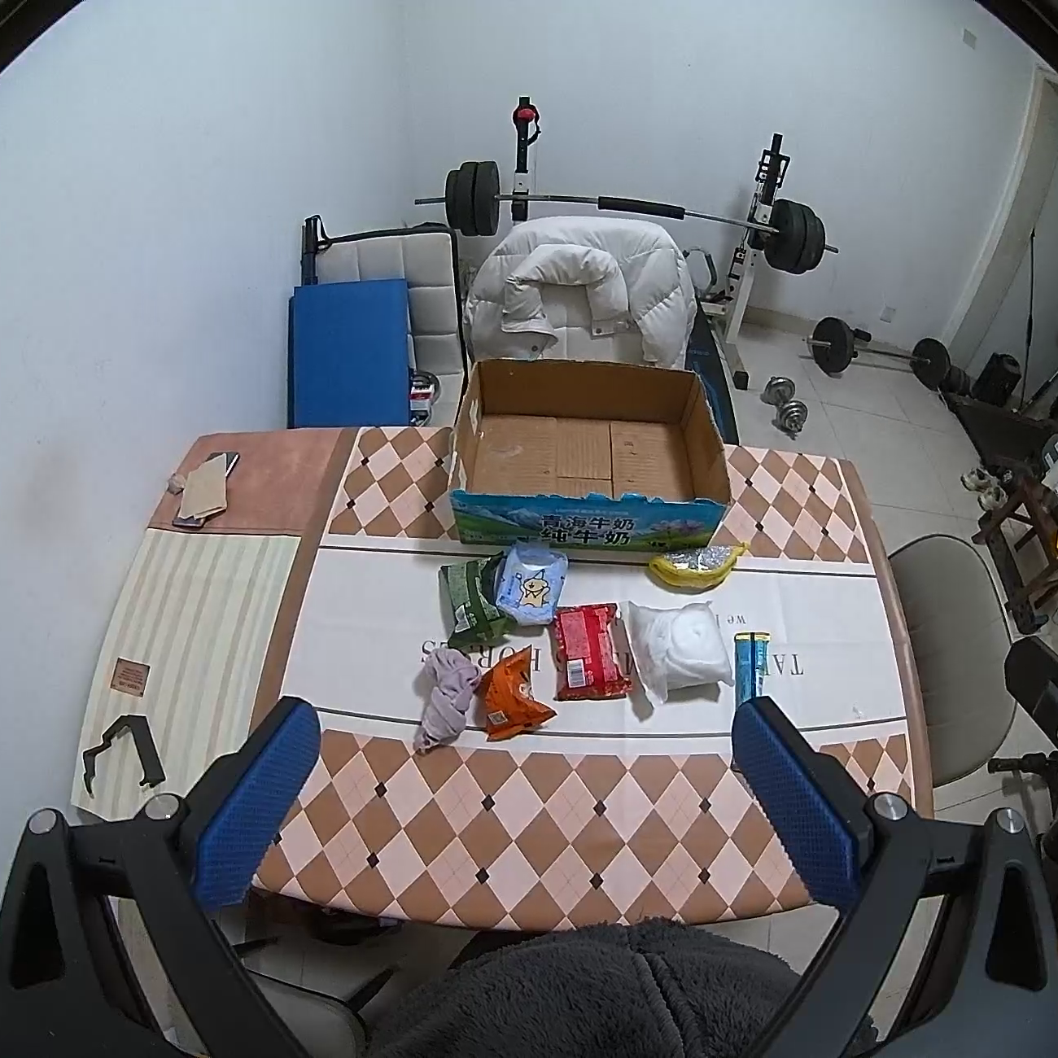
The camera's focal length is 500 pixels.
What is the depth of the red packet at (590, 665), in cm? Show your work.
True span ~ 10.6 cm
Endpoints: (584, 606), (594, 699)
Apparent span = sqrt((594 - 584)**2 + (699 - 606)**2) = 94 px
Depth = focal length * true span / apparent span = 500 * 10.6 / 94 = 56.4 cm
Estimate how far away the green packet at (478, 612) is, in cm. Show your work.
True span ~ 9.7 cm
Endpoints: (470, 561), (484, 644)
Apparent span = sqrt((484 - 470)**2 + (644 - 561)**2) = 84 px
Depth = focal length * true span / apparent span = 500 * 9.7 / 84 = 57.7 cm
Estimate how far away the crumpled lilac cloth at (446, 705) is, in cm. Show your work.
True span ~ 10.2 cm
Endpoints: (442, 744), (454, 649)
Apparent span = sqrt((454 - 442)**2 + (744 - 649)**2) = 96 px
Depth = focal length * true span / apparent span = 500 * 10.2 / 96 = 53.1 cm
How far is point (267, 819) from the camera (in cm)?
8.3
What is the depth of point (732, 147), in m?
1.43
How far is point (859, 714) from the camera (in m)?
0.51
